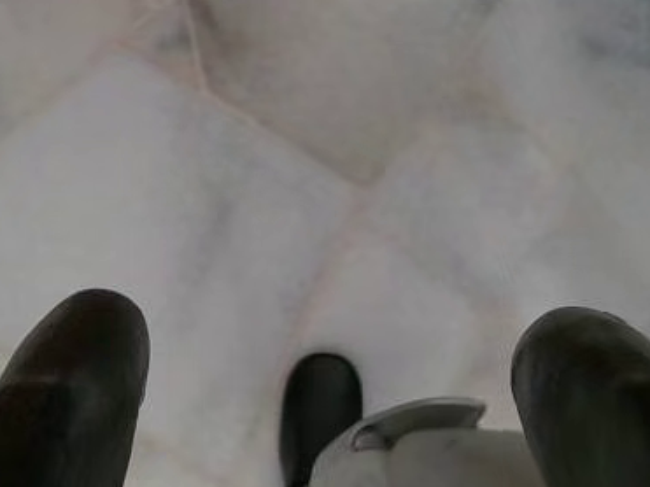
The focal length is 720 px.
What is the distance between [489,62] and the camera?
2.173ft

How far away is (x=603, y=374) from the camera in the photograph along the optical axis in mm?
82

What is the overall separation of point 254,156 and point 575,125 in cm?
29.0

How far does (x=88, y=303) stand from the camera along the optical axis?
9.5 cm

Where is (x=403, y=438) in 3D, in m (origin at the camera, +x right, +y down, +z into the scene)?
(0.031, 0.078, 0.278)

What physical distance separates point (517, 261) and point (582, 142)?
123mm

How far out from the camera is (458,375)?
2.078 feet

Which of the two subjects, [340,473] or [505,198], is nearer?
[340,473]

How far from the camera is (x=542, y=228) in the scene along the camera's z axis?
65.2 centimetres

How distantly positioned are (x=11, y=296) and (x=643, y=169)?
581mm

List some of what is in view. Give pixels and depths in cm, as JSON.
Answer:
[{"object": "floor tiles", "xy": [123, 205], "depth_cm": 63.0}]

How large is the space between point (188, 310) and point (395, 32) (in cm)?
31.1

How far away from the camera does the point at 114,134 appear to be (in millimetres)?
635

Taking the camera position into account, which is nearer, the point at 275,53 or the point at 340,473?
the point at 340,473

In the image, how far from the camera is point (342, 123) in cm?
64.8

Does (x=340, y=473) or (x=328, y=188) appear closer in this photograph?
(x=340, y=473)

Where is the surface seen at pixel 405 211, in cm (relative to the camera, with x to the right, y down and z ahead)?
(7.1, -2.8, 64.4)

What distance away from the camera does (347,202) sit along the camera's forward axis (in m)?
0.642
